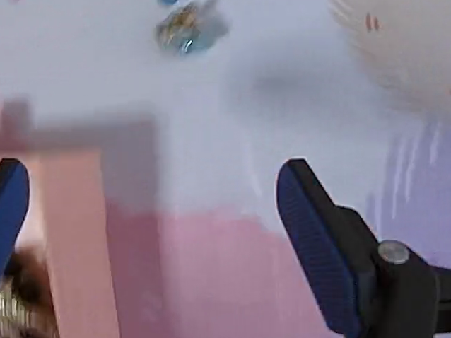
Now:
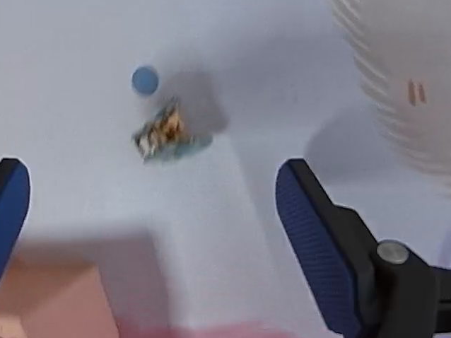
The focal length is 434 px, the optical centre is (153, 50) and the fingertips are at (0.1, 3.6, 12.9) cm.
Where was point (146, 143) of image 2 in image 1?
[166, 32]
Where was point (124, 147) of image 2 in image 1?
[143, 40]
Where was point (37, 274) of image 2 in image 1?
[46, 156]
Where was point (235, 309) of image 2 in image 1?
[215, 196]
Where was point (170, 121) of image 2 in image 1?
[186, 17]
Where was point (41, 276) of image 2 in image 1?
[48, 159]
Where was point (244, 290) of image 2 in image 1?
[226, 178]
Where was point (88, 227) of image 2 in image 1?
[99, 113]
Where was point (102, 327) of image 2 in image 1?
[94, 211]
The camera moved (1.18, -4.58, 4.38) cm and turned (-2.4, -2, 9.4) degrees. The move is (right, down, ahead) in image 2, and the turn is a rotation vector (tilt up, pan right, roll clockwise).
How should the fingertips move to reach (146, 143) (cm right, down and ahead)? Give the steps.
Match in image 1: (166, 32)
Lens distortion: small
With the camera's turn undone = (166, 32) rotated by (2.4, 2, -9.4) degrees = (177, 11)
Shift in y = 11 - 143 = -132 px
Pixels from centre = 11 - 50 = -39 px
Depth = (focal length * move down - pixels from centre * move ahead) / shift = (434 * (-4.58) - (-39) * 4.38) / (-132) = (-1987.72 - (-170.82)) / (-132) = -1816.9 / (-132) = 13.8 cm
Right of the camera = (x - centre x) * depth / focal length = (146 - 153) * 13.8 / 434 = -0.2 cm
Down from the camera = (y - centre y) * depth / focal length = (143 - 50) * 13.8 / 434 = 3.0 cm
Offset = (right, down, depth) - fingertips = (-0.2, 3.0, 13.8) - (0.1, 3.6, 12.9) = (-0.3, -0.6, 0.9) cm
Between the fingers? maybe
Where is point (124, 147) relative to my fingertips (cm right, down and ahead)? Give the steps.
Match in image 1: (143, 40)
Lens distortion: small
With the camera's turn undone = (143, 40) rotated by (2.4, 2, -9.4) degrees = (155, 22)
Shift in y = 22 - 147 = -125 px
Pixels from centre = 22 - 50 = -28 px
Depth = (focal length * move down - pixels from centre * move ahead) / shift = (434 * (-4.58) - (-28) * 4.38) / (-125) = (-1987.72 - (-122.64)) / (-125) = -1865.08 / (-125) = 14.9 cm
Right of the camera = (x - centre x) * depth / focal length = (124 - 153) * 14.9 / 434 = -1.0 cm
Down from the camera = (y - centre y) * depth / focal length = (147 - 50) * 14.9 / 434 = 3.3 cm
Offset = (right, down, depth) - fingertips = (-1.0, 3.3, 14.9) - (0.1, 3.6, 12.9) = (-1.1, -0.3, 2.0) cm
Between the fingers? no
